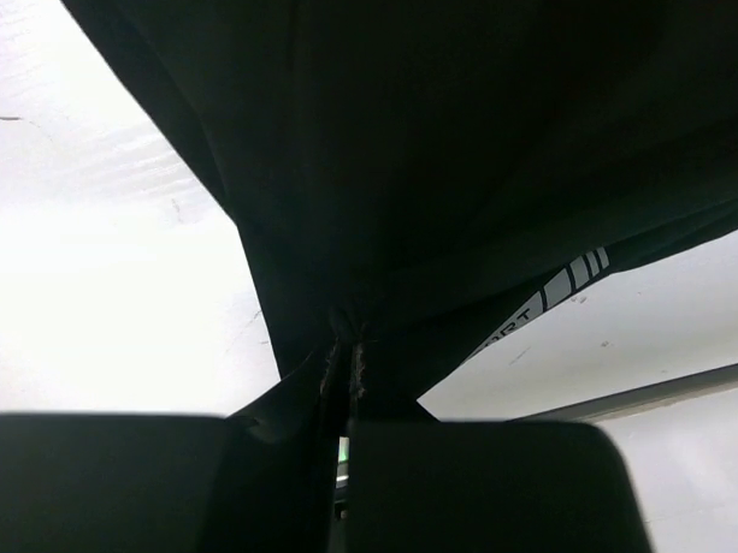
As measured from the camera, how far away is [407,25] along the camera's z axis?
15.8 cm

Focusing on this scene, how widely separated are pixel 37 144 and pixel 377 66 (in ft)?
0.439

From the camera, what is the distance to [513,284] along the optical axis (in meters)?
0.207

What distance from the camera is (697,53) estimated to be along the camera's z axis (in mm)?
171

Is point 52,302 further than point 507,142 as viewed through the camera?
Yes

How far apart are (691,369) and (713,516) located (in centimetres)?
16.8

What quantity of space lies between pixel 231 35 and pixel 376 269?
106mm

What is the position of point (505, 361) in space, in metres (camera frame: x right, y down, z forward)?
(0.076, 0.047, 0.263)

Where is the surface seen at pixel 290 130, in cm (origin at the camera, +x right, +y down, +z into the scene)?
(-3.0, -5.5, 17.8)

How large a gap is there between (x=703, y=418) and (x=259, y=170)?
0.309m

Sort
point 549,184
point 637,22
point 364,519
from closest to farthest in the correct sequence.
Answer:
1. point 364,519
2. point 637,22
3. point 549,184

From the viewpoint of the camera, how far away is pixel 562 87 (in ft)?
0.571

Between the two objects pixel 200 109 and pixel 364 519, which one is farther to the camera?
pixel 200 109

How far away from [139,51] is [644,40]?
0.180 metres

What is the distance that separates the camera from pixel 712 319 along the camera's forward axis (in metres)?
0.258

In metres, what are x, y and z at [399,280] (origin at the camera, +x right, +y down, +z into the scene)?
(0.013, 0.002, 0.209)

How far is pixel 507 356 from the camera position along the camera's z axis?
261mm

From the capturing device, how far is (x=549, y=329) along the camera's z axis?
25.3cm

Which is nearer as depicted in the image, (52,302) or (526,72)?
(526,72)

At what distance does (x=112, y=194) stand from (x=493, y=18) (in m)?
0.161

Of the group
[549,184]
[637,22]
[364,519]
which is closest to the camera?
[364,519]

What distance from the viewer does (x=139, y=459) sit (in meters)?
0.032

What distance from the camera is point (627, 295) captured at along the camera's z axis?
244 mm
